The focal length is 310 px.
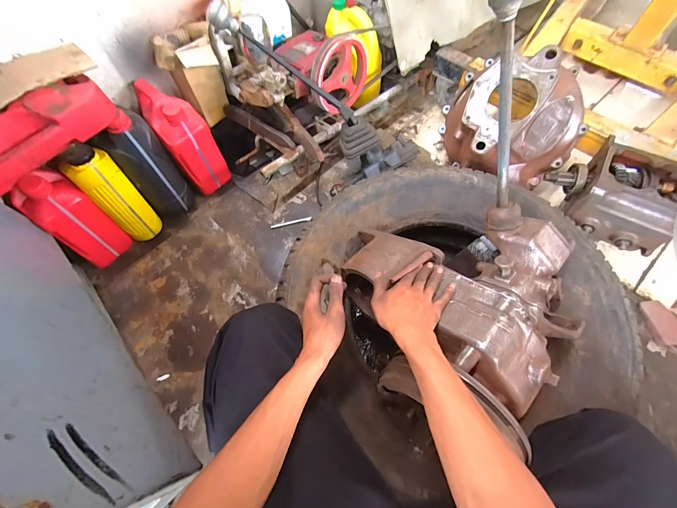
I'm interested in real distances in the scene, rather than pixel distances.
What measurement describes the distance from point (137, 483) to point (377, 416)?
360mm

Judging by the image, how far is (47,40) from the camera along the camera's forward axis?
633 mm

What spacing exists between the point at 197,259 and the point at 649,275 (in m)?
1.227

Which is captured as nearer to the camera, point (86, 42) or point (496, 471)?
point (496, 471)

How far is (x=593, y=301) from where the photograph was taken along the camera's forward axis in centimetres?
59.2

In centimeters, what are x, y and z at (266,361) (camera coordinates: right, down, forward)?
(-10.5, 15.6, 44.5)

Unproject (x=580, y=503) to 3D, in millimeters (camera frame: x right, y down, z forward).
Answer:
(287, 296, 365)

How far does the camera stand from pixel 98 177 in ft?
2.188

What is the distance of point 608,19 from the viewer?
1.068 metres

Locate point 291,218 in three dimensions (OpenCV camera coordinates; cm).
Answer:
(-13.9, -10.4, 90.7)

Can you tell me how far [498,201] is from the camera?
0.546 meters

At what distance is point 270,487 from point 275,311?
9.51 inches

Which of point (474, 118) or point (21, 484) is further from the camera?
point (474, 118)

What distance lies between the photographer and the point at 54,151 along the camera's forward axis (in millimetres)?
585

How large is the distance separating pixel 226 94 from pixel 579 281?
1.003 m

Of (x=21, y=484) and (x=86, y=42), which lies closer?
(x=21, y=484)

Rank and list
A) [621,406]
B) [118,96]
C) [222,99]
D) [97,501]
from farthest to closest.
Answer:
[222,99]
[118,96]
[621,406]
[97,501]

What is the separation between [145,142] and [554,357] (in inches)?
38.27

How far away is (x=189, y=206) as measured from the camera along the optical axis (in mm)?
943

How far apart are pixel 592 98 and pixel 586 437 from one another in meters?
1.236

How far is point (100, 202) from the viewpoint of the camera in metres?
0.732

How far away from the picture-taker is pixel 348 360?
599 millimetres

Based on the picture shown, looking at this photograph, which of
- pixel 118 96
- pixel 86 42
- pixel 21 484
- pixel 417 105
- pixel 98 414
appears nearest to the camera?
pixel 21 484
